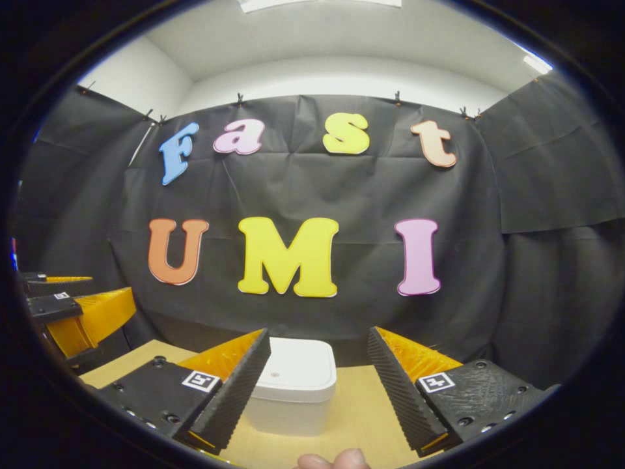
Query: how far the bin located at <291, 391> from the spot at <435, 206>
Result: Around 29.7 in.
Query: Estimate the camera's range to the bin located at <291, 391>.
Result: Maybe 9.3 in.
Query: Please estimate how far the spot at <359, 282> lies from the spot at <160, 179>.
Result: approx 39.1 in
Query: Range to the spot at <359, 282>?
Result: Close to 26.1 in.
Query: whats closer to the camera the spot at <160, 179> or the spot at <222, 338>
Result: Should be the spot at <222, 338>.
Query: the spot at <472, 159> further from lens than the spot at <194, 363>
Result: Yes
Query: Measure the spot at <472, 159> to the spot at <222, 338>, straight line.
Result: Around 51.7 in, point to point.
